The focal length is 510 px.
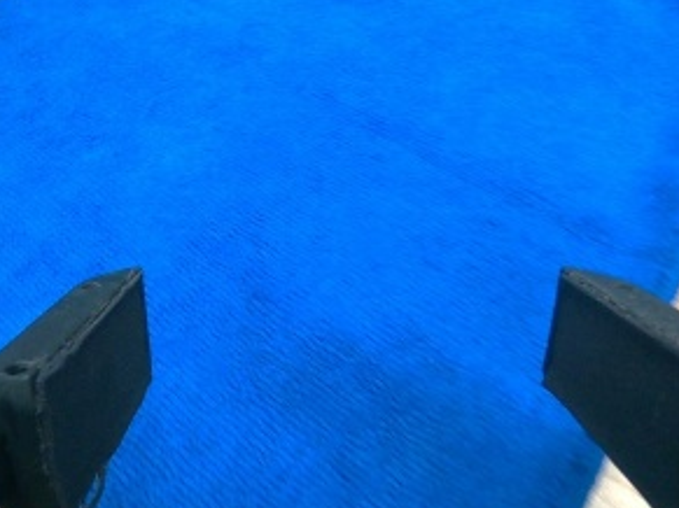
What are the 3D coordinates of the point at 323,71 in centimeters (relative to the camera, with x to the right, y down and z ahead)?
(-0.7, -7.1, 19.9)

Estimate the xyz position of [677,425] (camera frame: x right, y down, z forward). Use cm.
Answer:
(4.4, 2.3, 6.9)

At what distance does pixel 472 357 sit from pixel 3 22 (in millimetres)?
245

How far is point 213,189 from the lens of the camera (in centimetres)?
16.9

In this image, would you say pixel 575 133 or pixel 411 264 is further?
pixel 575 133

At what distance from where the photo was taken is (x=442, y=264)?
0.154 m

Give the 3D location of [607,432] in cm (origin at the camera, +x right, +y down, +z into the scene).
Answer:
(4.2, 2.8, 8.2)

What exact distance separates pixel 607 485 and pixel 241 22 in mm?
209

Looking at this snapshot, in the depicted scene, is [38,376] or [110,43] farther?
[110,43]

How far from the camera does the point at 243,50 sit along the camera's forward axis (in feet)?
0.675

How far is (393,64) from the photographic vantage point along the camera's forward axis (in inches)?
7.91

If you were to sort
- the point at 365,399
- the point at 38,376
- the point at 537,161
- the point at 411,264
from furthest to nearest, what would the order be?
the point at 537,161 > the point at 411,264 > the point at 365,399 > the point at 38,376

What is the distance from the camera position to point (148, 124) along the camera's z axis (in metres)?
0.185

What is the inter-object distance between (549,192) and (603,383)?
98 mm

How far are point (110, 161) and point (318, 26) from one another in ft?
0.338

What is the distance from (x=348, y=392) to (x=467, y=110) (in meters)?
0.112

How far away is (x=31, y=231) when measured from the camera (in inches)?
6.37

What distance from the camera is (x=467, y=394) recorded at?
0.436ft

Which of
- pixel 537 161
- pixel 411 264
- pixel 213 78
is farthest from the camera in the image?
pixel 213 78

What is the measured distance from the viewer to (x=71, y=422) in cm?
6.6

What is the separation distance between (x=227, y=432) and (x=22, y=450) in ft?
0.234

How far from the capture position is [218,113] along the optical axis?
7.39 inches

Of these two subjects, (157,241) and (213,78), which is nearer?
(157,241)
